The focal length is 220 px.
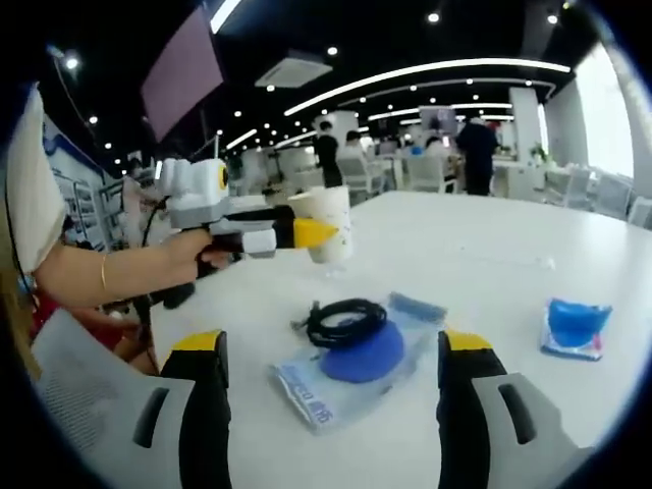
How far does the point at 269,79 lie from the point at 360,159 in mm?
1952

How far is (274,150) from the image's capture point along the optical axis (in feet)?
16.062

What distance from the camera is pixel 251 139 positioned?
474.2 centimetres

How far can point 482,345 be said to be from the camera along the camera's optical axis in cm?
7.5

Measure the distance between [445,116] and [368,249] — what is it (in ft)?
10.320

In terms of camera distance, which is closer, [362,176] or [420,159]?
[420,159]

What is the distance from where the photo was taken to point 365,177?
284.2 cm

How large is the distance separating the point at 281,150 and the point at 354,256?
5109 millimetres

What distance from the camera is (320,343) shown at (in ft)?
0.832

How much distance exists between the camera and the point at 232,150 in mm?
4636

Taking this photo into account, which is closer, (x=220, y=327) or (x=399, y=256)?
(x=220, y=327)

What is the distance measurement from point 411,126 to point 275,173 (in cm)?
365.8

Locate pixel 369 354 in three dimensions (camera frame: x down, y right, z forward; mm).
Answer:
(135, 45, 229)

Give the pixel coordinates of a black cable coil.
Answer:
[346,318]

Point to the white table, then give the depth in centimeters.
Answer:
(479, 245), 42.6 centimeters

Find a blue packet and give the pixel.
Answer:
[576, 326]

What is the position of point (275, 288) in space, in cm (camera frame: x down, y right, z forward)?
(9.9, -11.2, 42.0)

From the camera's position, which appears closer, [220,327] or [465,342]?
[465,342]

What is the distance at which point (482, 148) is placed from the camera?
1.844 metres

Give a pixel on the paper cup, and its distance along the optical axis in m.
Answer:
(341,216), 0.235 m

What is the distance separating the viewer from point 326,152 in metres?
3.436
